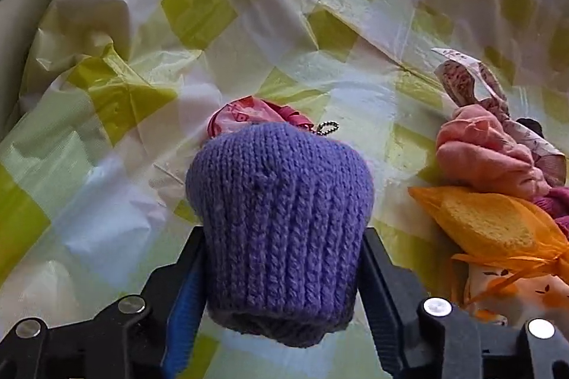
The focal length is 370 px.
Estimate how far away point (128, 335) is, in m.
0.068
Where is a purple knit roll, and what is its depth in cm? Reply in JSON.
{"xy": [283, 199], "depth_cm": 10.2}
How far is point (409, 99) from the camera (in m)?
0.345
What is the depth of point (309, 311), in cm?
9.5
